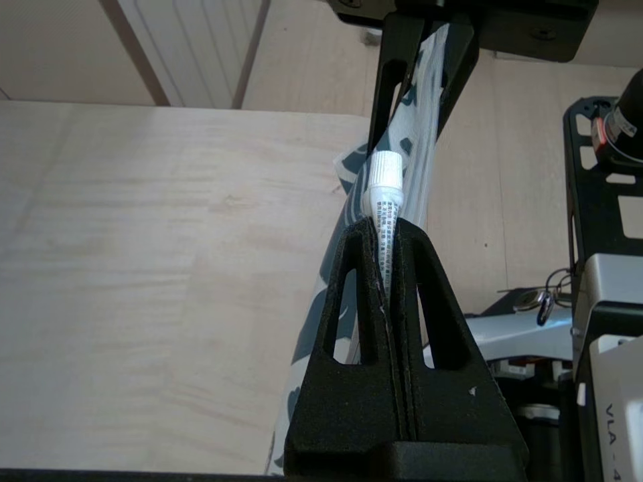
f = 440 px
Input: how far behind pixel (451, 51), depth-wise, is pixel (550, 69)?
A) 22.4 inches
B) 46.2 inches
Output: B
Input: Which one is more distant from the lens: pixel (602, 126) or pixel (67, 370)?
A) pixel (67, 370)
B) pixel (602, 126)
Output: B
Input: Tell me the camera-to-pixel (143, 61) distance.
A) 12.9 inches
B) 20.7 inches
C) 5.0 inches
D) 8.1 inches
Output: A
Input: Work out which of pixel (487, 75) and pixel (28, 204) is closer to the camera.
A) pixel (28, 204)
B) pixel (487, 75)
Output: A
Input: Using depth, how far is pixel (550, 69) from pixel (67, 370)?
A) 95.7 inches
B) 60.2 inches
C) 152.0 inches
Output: B
